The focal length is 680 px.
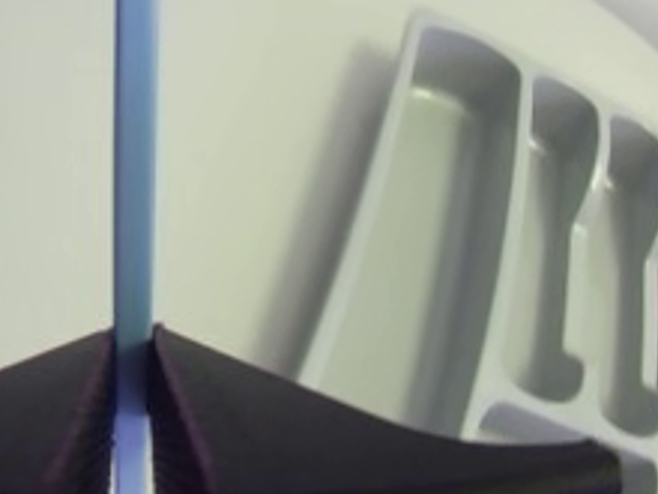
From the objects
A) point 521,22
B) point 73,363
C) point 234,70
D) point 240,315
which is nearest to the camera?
point 73,363

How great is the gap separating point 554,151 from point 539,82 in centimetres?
5.7

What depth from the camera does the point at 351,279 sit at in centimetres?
32.7

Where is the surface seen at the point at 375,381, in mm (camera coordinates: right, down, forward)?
(26, 71, 357)

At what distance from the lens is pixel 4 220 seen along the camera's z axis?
335 mm

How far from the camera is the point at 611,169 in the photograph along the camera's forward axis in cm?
47.8

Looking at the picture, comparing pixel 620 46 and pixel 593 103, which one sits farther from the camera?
pixel 620 46

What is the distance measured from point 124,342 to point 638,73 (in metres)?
0.629

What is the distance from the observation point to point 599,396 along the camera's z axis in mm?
397

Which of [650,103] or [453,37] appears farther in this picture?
[650,103]

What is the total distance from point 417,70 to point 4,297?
307 mm

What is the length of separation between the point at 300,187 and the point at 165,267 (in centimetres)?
9.9

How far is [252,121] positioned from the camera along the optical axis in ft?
1.380

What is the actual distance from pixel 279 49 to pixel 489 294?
0.228 m

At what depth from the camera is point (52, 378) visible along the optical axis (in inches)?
2.84

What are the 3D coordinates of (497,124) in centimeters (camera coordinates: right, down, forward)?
(11.6, -7.8, 44.5)

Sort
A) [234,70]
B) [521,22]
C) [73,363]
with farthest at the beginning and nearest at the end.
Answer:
[521,22] > [234,70] > [73,363]

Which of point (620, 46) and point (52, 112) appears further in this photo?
point (620, 46)

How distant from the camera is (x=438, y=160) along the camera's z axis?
0.451m

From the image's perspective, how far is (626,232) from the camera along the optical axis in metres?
0.462

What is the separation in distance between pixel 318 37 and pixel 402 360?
244 millimetres

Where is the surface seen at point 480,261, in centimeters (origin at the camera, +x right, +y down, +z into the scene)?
(8.7, 1.0, 38.5)

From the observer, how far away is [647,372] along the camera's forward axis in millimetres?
388
